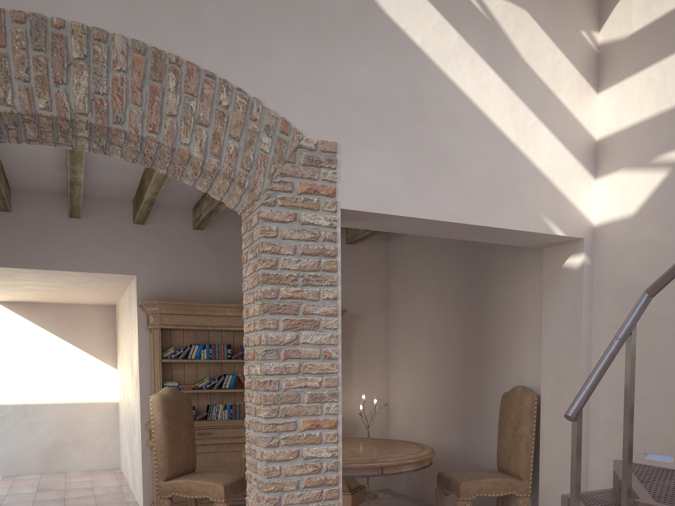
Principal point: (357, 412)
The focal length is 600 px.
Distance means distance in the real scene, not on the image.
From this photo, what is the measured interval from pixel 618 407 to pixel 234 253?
3.86m

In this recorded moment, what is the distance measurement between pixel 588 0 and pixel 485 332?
7.84ft

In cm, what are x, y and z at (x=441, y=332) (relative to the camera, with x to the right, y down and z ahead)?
(80, -77, 575)

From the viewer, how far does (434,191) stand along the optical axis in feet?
11.4

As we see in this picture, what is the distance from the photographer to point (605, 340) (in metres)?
3.99

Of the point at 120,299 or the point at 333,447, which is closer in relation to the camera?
the point at 333,447

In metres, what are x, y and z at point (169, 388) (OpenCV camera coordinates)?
(-1.46, -0.19, 4.62)

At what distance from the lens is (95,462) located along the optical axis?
8.18 metres

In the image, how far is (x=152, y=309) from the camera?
5.32 m

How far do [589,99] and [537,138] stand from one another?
0.54 metres

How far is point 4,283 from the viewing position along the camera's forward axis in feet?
19.7

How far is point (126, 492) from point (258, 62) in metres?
4.98

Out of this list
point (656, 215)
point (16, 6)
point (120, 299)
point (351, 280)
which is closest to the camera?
point (16, 6)

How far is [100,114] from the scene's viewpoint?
270cm

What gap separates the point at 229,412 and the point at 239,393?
0.28 metres

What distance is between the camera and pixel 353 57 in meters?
3.22

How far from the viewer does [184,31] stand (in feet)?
9.32

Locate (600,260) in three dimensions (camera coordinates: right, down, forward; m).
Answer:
(1.63, -1.02, 4.01)

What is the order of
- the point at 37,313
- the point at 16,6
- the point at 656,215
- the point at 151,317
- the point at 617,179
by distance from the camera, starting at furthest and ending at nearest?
the point at 37,313, the point at 151,317, the point at 617,179, the point at 656,215, the point at 16,6

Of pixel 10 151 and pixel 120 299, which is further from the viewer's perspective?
pixel 120 299

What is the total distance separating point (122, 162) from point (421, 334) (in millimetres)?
3095

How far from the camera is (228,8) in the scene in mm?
2919

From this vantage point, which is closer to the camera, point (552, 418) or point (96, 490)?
point (552, 418)
